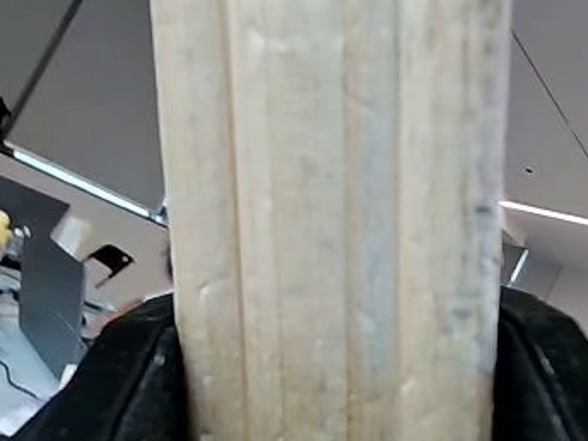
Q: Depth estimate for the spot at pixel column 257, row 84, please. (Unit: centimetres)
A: The depth is 6.7 centimetres.
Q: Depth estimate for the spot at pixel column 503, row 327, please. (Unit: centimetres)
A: The depth is 7.0 centimetres.
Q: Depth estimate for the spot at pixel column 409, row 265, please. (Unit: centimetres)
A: The depth is 6.3 centimetres.
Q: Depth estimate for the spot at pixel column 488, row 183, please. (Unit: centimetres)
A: The depth is 6.2 centimetres.
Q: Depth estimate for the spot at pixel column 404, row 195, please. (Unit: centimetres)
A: The depth is 6.3 centimetres.
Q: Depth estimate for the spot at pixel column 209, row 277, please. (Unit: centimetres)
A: The depth is 7.0 centimetres.
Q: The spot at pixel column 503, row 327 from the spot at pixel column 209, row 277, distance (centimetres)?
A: It's about 4.1 centimetres.
